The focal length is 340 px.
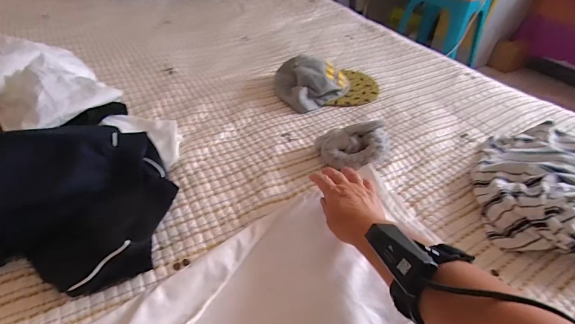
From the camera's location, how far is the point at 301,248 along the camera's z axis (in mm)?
458

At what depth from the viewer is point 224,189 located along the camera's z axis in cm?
55.0

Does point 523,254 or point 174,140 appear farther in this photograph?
point 174,140

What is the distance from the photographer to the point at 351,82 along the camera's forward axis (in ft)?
2.799

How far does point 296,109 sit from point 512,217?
0.438 meters

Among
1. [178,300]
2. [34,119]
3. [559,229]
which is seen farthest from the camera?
[34,119]

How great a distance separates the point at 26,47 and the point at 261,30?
2.179 feet

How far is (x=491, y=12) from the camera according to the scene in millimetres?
1887

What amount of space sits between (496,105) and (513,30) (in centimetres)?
164.9

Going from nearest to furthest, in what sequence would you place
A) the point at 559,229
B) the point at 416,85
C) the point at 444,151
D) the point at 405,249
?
1. the point at 405,249
2. the point at 559,229
3. the point at 444,151
4. the point at 416,85

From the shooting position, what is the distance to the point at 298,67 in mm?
784

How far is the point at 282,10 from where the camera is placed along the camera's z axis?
1.304 m

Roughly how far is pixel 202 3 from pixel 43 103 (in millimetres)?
921

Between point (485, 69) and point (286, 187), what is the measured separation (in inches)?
80.59

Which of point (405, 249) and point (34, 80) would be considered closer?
point (405, 249)

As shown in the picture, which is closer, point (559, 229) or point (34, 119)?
point (559, 229)

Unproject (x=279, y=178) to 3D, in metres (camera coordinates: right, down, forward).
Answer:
(-0.013, 0.028, 0.576)

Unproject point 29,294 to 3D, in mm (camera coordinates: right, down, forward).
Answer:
(-297, 152, 394)

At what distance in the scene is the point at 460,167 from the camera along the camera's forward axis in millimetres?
620

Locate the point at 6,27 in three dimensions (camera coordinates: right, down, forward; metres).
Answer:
(-0.812, -0.389, 0.988)

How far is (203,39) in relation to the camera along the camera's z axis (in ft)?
3.455

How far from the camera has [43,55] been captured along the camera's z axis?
0.665 m

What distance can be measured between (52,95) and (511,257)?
736 millimetres
